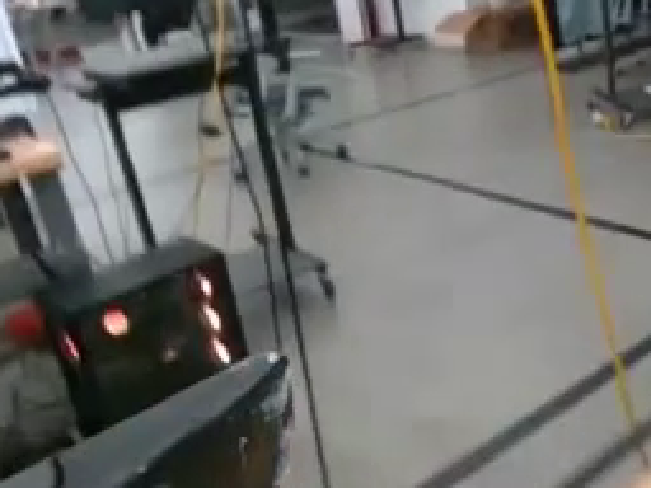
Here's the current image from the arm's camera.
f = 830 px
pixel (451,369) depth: 8 feet
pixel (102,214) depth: 10 feet
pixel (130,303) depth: 8 feet
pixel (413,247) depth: 11 feet
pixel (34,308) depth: 8 feet
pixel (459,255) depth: 11 feet
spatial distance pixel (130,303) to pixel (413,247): 5 feet
